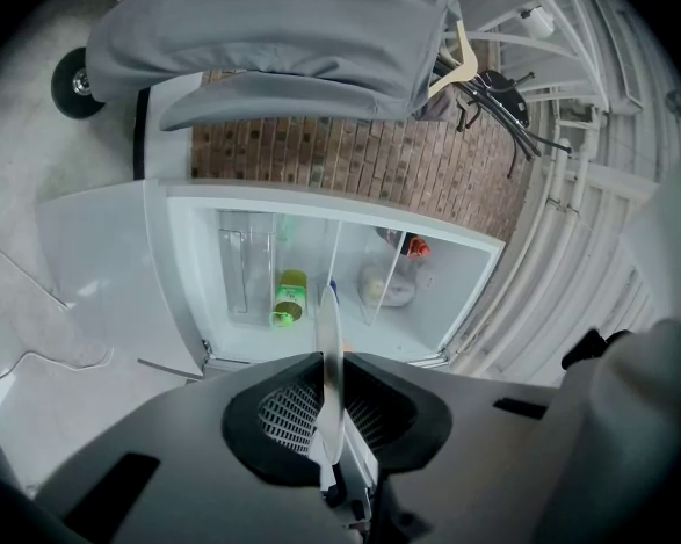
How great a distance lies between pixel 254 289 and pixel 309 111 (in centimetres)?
46.5

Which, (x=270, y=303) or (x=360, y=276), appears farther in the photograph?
(x=360, y=276)

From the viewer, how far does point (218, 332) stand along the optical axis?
0.423 meters

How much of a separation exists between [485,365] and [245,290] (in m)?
1.879

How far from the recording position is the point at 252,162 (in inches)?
26.42

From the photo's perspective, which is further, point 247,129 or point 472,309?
point 247,129

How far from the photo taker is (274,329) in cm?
54.9

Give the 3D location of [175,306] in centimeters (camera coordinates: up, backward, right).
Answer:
(-7.7, -28.1, -34.4)

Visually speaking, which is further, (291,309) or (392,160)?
(392,160)

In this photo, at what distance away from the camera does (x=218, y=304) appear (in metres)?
0.422

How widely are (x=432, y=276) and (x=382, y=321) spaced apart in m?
0.264

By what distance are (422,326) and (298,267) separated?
589mm

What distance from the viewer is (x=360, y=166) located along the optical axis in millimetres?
746

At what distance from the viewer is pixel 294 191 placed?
0.885 ft

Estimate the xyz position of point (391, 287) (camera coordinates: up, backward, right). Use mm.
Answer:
(-64, -722, 215)

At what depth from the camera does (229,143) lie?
1.982ft

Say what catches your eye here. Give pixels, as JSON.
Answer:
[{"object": "plate", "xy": [330, 365]}]

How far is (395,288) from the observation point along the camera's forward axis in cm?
71.9
